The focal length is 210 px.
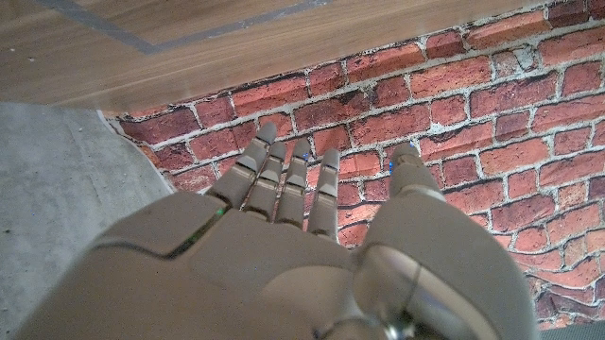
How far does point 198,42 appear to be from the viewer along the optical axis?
25.7 centimetres

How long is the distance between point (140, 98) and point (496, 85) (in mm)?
772

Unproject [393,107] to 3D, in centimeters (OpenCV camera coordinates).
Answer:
(20.8, -15.4, 49.9)

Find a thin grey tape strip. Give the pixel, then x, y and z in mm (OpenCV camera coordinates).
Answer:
(180,40), at (-146, -147, 243)

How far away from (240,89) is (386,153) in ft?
1.276

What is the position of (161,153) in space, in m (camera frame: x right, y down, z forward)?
(-0.367, -0.056, 0.532)

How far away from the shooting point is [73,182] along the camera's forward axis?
344 millimetres

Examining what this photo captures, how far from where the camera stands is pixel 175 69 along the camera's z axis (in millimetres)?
321

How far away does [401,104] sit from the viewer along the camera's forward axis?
498mm

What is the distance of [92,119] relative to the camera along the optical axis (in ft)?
1.303

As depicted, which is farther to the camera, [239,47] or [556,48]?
[556,48]

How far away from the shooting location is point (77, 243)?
33.0 cm

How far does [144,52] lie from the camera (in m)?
0.250

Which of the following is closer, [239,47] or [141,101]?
[239,47]

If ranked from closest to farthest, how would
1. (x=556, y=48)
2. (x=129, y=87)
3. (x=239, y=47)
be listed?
1. (x=239, y=47)
2. (x=129, y=87)
3. (x=556, y=48)

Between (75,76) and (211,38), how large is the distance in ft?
0.593

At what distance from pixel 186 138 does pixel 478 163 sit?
0.734 metres

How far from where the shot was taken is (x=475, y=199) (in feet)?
1.684
